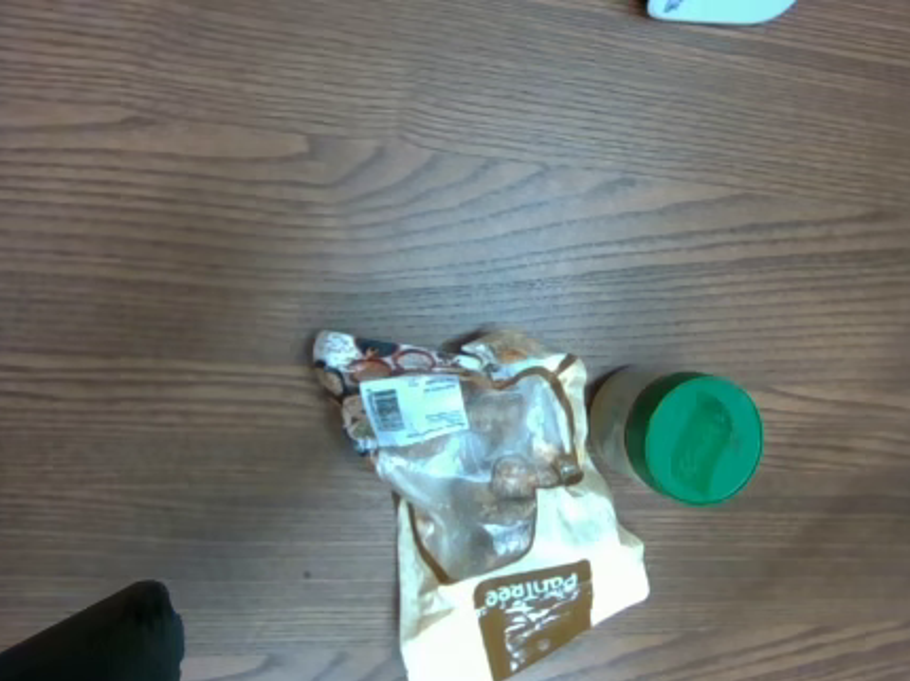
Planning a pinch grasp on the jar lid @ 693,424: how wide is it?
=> 68 millimetres
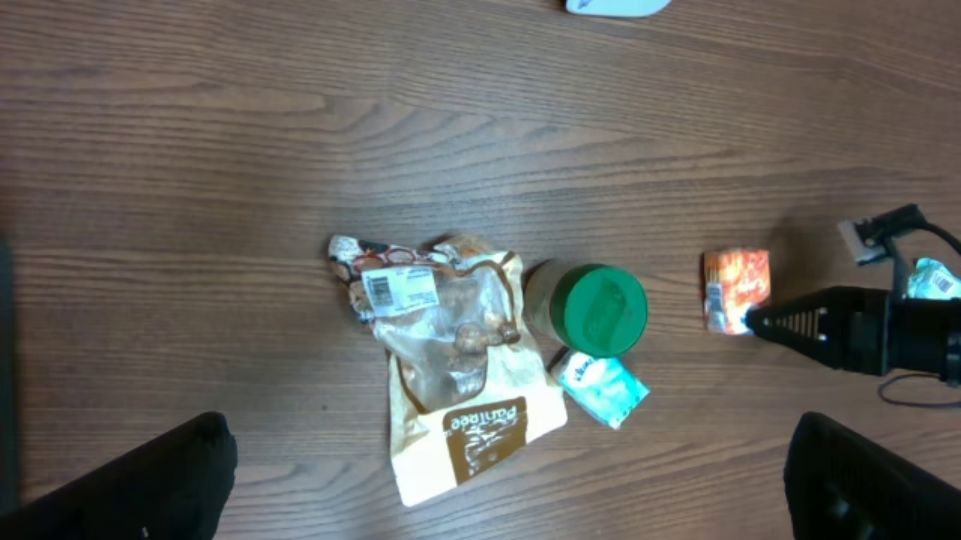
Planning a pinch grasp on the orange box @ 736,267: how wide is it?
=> 56 millimetres
